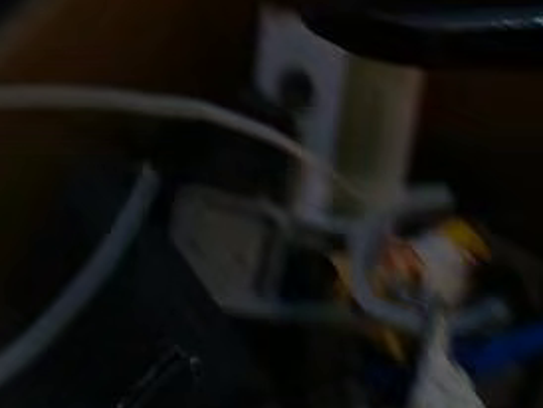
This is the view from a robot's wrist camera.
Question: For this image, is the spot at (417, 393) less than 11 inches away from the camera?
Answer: no

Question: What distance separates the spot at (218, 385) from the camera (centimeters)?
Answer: approx. 28.8 centimeters

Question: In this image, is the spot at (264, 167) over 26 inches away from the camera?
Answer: no

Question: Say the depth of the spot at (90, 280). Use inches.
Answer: approx. 12.7 inches

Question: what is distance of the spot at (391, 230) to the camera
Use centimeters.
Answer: approx. 42.0 centimeters

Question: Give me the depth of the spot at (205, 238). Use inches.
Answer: approx. 13.3 inches

